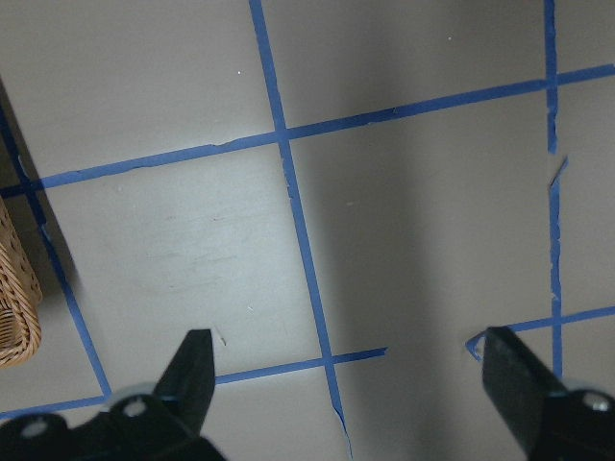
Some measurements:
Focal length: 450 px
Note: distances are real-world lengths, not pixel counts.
Input: What distance separates the spot at pixel (336, 321) from the spot at pixel (251, 381)? Reply in plain English.
Output: The distance from the spot at pixel (336, 321) to the spot at pixel (251, 381) is 0.114 m.
Input: What distance separates the spot at pixel (276, 131) from the spot at pixel (553, 390)? Reply in plain English.
Output: The distance from the spot at pixel (276, 131) to the spot at pixel (553, 390) is 0.326 m.
Input: What distance separates the spot at pixel (338, 211) from the spot at pixel (266, 245)? Reply in plain English.
Output: The distance from the spot at pixel (338, 211) to the spot at pixel (266, 245) is 0.075 m.
